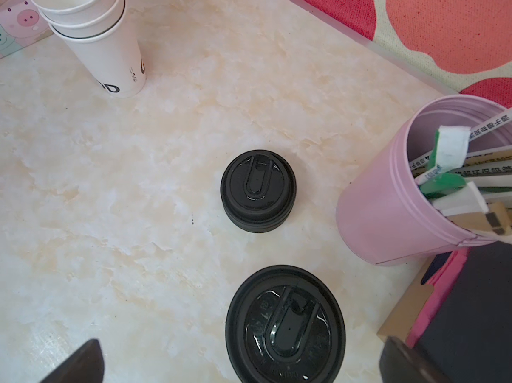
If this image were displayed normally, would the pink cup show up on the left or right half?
Right.
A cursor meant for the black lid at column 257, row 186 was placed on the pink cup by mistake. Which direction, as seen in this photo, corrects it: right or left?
Left.
